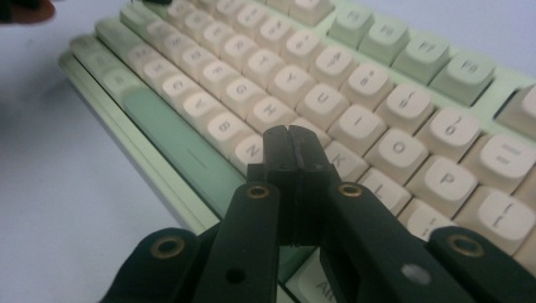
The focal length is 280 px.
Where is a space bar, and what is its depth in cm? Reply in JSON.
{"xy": [204, 167], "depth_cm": 11.4}
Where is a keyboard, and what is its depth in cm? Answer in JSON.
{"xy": [194, 72], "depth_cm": 14.4}
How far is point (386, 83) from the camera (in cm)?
11.6
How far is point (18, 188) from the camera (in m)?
0.154
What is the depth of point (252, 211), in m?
0.065
